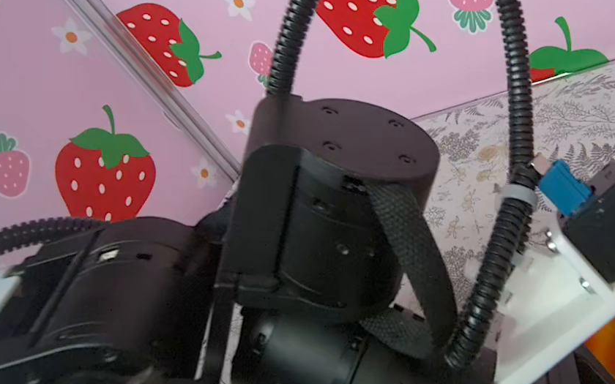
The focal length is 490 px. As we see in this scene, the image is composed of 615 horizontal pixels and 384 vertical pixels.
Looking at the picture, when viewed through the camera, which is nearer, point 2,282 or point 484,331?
point 484,331

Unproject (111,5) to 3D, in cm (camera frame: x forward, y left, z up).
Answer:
(97.4, 35.3, 33.1)

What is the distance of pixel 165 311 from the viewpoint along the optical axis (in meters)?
0.182

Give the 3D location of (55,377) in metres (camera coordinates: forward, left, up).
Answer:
(0.181, 0.074, -0.052)

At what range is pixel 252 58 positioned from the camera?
0.908 m

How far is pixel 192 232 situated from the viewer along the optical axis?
8.18 inches

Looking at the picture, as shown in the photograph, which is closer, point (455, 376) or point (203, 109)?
point (455, 376)

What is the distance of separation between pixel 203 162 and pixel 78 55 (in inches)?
11.72

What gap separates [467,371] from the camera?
18.2 cm

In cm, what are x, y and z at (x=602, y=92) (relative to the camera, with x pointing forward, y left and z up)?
(54.5, -36.6, 11.3)

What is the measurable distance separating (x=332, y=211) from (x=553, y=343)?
0.292 ft

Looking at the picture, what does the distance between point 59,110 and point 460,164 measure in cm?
69.1

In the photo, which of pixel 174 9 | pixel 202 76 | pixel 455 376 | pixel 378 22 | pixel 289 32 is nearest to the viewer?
pixel 289 32

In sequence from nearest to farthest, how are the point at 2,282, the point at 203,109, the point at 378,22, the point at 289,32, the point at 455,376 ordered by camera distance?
the point at 289,32
the point at 455,376
the point at 2,282
the point at 378,22
the point at 203,109

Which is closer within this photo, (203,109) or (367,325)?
(367,325)

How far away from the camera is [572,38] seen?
1.971 feet

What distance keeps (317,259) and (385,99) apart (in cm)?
69.9

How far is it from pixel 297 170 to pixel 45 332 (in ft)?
0.307

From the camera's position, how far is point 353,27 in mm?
763

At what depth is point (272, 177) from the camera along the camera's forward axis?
16.3cm

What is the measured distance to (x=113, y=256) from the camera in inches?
7.93

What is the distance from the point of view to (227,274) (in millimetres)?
178

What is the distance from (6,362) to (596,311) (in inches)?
7.42
